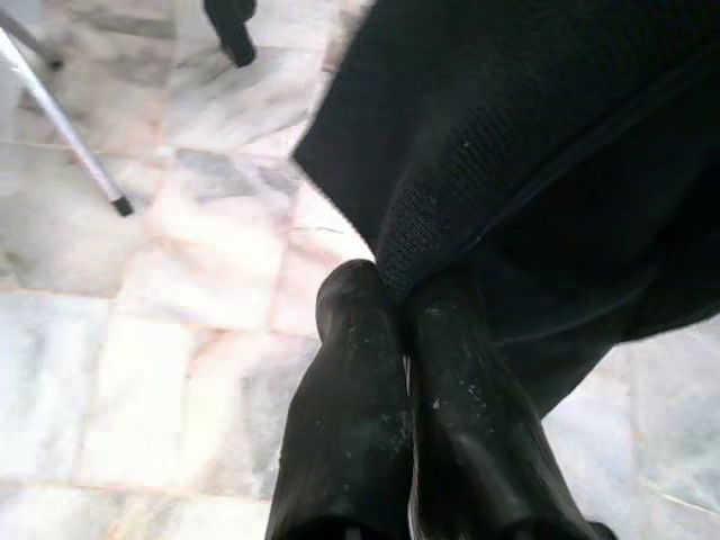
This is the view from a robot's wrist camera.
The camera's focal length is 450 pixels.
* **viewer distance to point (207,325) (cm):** 72.7
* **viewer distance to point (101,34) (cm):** 98.9
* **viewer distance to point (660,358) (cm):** 71.5
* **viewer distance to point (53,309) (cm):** 74.2
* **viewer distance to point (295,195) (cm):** 82.8
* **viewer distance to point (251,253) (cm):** 78.0
